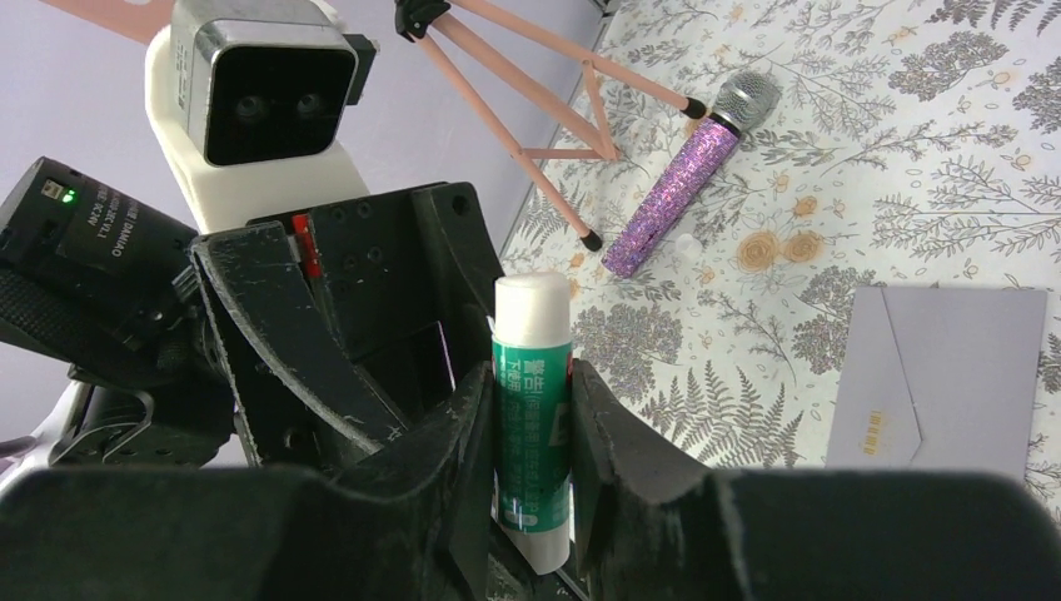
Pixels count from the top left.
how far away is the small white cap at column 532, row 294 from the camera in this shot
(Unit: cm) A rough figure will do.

12 centimetres

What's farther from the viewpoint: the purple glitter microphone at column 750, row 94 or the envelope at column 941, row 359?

the purple glitter microphone

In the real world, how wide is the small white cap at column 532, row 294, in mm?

17 millimetres

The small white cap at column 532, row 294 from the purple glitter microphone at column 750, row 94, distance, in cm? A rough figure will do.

48 centimetres

